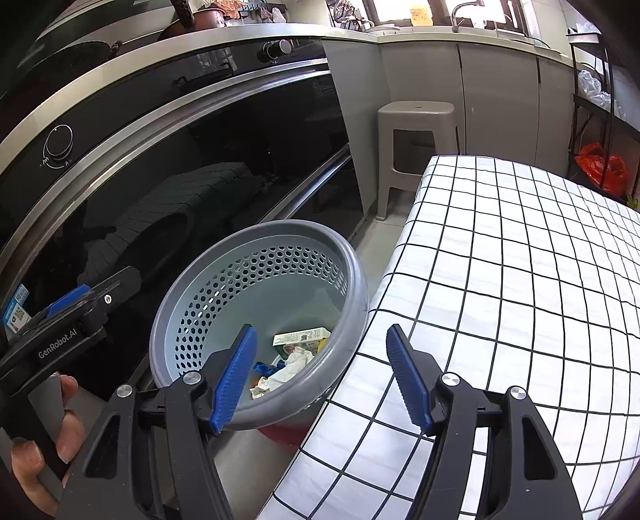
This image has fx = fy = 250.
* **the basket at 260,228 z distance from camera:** 33.4 cm
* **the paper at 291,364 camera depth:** 36.3 cm
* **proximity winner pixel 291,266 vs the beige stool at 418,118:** pixel 291,266
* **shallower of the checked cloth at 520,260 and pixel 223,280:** the checked cloth at 520,260
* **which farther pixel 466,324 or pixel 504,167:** pixel 504,167
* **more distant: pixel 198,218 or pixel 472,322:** pixel 198,218
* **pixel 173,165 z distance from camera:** 30.1 cm
